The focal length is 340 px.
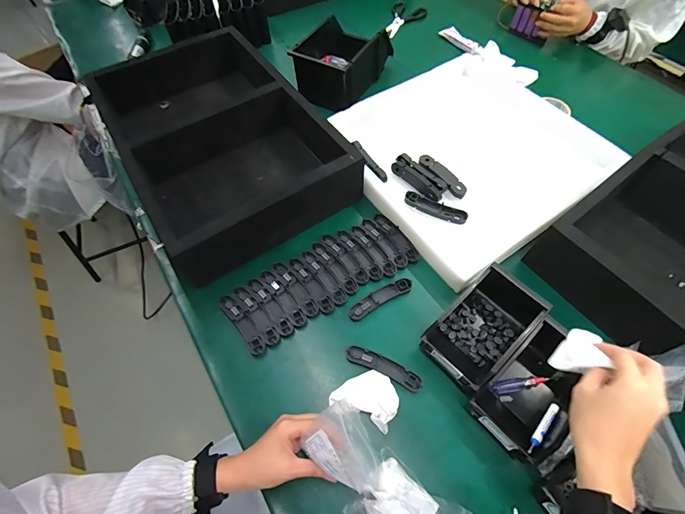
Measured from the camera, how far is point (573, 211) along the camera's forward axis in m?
0.55

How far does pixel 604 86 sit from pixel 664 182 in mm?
609

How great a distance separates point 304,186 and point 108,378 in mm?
1428

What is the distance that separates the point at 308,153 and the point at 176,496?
0.63m

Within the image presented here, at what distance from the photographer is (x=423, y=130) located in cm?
76.2

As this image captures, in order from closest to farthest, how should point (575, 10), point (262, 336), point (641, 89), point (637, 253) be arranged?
1. point (262, 336)
2. point (637, 253)
3. point (575, 10)
4. point (641, 89)

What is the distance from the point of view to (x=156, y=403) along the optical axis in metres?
1.56

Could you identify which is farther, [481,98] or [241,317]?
[481,98]

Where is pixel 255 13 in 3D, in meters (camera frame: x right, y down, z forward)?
(-0.238, -0.667, 0.935)

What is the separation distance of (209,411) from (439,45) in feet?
5.83

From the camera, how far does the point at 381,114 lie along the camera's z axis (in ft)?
2.53

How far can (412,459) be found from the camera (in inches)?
19.04

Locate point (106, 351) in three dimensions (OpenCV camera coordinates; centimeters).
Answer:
(-101.3, 40.4, 146.5)

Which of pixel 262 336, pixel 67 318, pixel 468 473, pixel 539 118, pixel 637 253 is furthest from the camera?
pixel 67 318

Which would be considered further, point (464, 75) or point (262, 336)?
point (464, 75)

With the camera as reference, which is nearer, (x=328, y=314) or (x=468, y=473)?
(x=468, y=473)

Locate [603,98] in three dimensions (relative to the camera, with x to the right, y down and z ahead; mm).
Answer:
(804, -488, 1051)

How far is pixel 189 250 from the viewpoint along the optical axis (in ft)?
1.74

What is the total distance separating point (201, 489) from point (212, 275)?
1.057ft

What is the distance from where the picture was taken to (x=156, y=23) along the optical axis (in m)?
1.08

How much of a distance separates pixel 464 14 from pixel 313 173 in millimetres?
914

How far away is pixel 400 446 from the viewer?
1.613ft

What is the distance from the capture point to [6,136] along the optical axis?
101.3 centimetres
